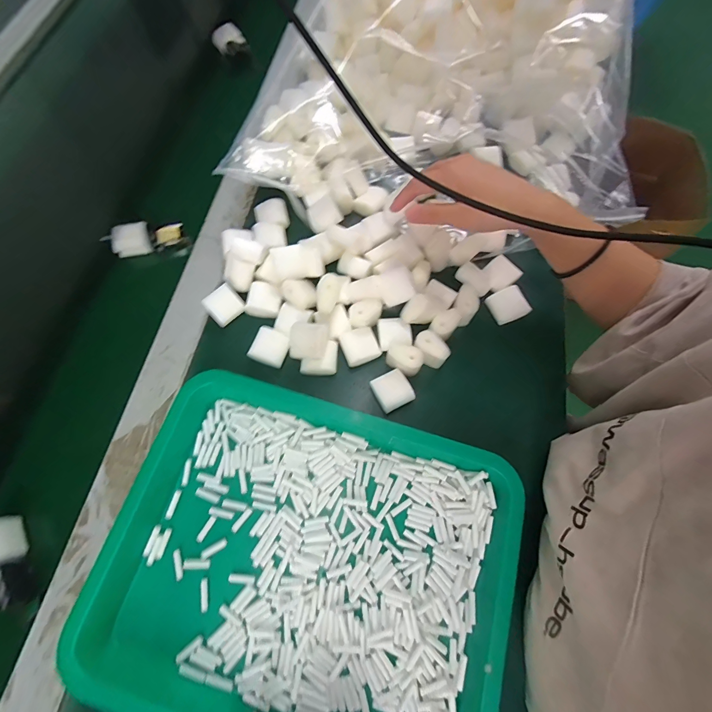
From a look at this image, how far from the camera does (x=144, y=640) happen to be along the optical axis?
0.283 m

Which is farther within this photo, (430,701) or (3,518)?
(3,518)

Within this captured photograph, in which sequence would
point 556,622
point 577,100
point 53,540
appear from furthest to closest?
point 577,100 → point 53,540 → point 556,622

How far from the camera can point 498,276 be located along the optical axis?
0.398m

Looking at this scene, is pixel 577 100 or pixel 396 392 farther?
pixel 577 100

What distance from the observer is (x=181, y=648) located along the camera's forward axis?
0.940 ft

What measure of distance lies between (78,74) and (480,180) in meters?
1.134

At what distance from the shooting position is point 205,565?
0.308m

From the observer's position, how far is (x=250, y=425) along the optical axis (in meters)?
0.345

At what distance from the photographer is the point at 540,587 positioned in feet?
0.869

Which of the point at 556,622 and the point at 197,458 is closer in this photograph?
the point at 556,622

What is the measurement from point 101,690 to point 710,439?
16.79 inches

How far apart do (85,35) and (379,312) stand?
109.1cm

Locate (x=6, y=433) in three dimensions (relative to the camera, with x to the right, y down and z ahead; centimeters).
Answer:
(-68.6, 15.2, 68.9)

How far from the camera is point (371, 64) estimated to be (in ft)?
1.553

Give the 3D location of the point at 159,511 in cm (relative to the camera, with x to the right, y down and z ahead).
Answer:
(-18.2, 14.4, 32.5)

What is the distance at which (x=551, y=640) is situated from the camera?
235mm

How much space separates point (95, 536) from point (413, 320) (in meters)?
0.368

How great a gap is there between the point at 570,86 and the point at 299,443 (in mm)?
546

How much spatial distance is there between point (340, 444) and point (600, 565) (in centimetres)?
21.2

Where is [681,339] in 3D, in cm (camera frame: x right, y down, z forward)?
(21.9, -1.1, 23.6)

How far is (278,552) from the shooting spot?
1.018 ft

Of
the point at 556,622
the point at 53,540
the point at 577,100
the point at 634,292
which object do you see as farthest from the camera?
the point at 577,100
